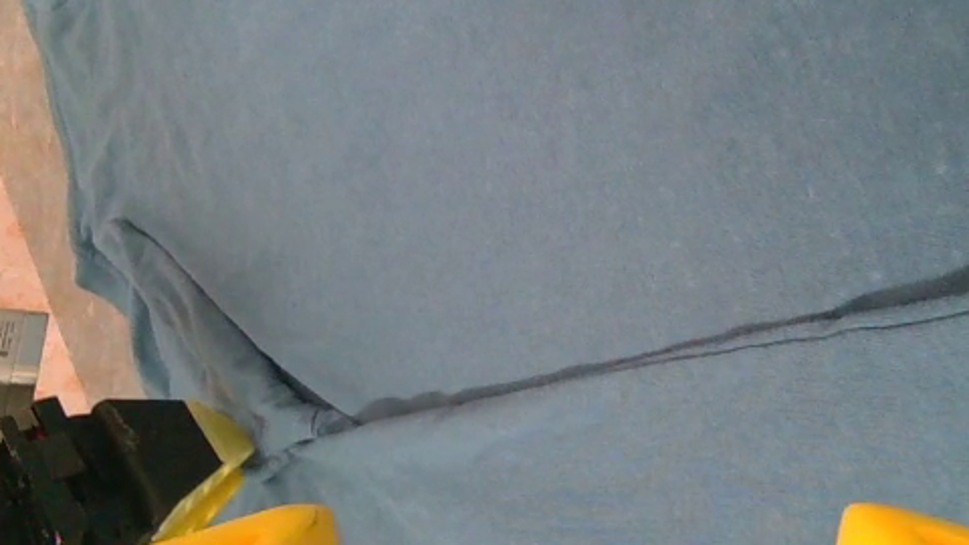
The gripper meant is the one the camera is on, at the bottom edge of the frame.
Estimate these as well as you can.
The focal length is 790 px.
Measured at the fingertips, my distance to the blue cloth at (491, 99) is 0.157 metres.
